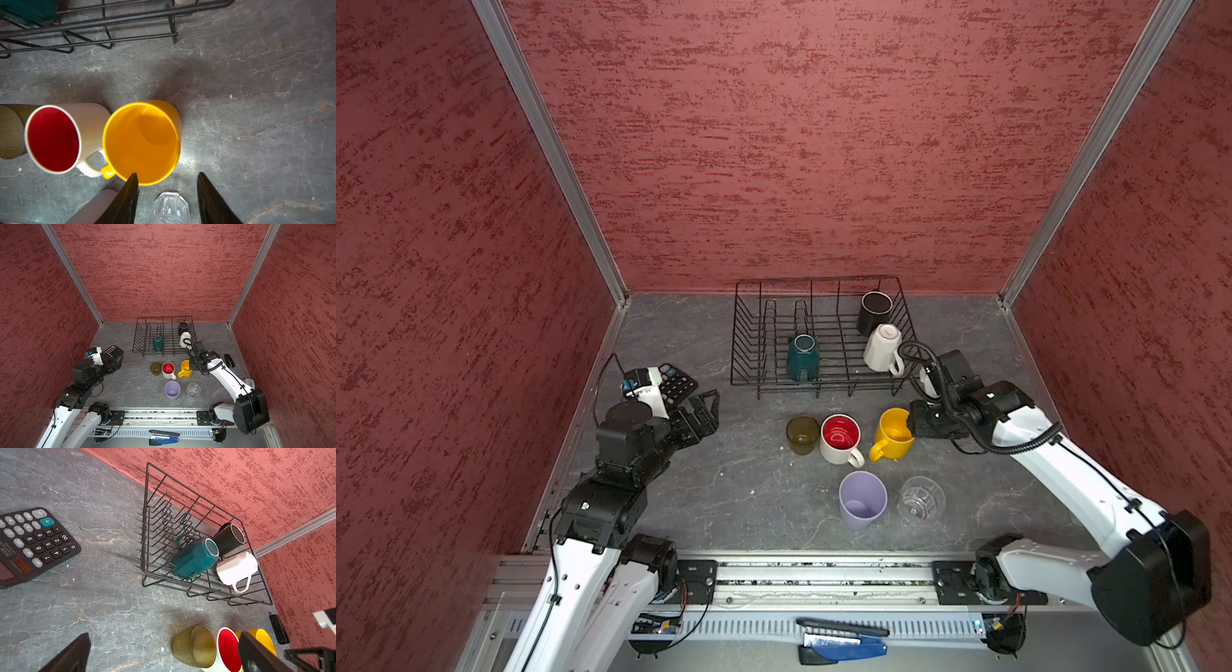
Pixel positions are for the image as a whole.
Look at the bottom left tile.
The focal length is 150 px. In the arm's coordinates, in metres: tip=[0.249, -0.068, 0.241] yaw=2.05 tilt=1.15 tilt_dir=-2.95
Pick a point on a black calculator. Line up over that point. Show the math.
Black calculator: pixel (14, 542)
Where the gripper would land: (88, 658)
Offset right in the picture ≈ -0.160 m
Offset up in the picture ≈ 0.148 m
Picture right, in the arm's axes = (cos(yaw), sin(yaw)) = (cos(2.05), sin(2.05)) = (-0.461, 0.887)
Picture up, in the arm's axes = (-sin(yaw), cos(yaw)) = (-0.887, -0.461)
Move = offset right × picture right + offset up × picture up = -0.160 × (-0.461, 0.887) + 0.148 × (-0.887, -0.461) = (-0.058, -0.210) m
Target = tip + move = (0.249, -0.068) + (-0.058, -0.210) = (0.191, -0.278) m
Length of the move = √((-0.058)² + (-0.210)²) = 0.218 m
Already lined up (within 0.02 m)? 0.218 ≥ 0.02, so no
